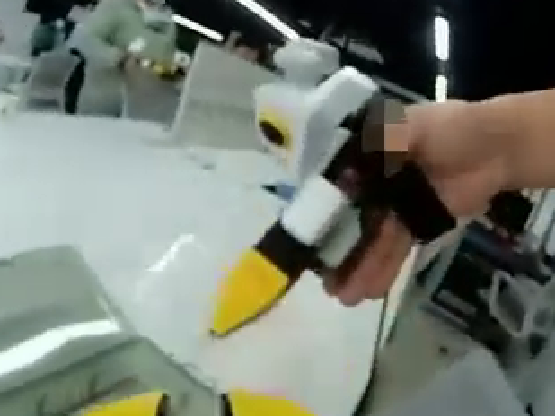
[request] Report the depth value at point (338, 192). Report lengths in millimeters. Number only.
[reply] 200
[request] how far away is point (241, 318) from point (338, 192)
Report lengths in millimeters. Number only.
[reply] 83
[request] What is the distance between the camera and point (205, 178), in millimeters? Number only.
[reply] 1031
